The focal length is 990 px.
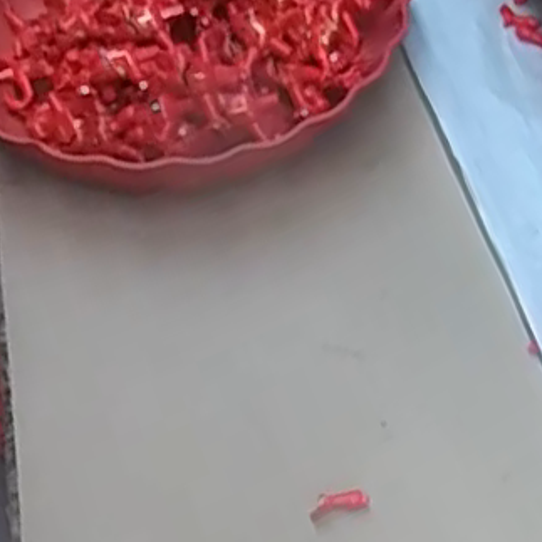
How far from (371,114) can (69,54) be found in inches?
5.88

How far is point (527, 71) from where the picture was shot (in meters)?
0.497

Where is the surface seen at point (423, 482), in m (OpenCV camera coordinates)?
(0.062, 0.085, 0.402)

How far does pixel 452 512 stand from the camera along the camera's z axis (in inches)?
15.51

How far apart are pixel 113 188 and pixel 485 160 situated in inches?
6.92

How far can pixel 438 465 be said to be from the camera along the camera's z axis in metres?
0.405

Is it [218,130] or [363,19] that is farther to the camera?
[363,19]

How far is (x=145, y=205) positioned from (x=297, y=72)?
9.8 centimetres

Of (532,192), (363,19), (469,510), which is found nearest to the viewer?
(469,510)

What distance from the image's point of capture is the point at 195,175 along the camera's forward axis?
45.7 cm

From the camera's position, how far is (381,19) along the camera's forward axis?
516 millimetres

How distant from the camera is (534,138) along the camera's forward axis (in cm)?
46.7

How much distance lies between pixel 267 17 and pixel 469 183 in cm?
12.2

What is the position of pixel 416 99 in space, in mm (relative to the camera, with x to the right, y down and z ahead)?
(73, -86, 490)

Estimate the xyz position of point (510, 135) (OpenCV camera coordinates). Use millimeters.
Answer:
(115, -65, 468)

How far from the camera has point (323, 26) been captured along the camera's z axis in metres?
0.478

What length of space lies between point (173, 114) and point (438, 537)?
221mm

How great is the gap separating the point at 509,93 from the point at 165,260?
189 millimetres

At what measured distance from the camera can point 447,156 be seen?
1.541 ft

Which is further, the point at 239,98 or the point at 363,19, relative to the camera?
the point at 363,19

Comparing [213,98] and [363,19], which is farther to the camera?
[363,19]

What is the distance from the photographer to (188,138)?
0.467 meters

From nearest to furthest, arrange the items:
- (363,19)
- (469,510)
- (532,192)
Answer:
1. (469,510)
2. (532,192)
3. (363,19)
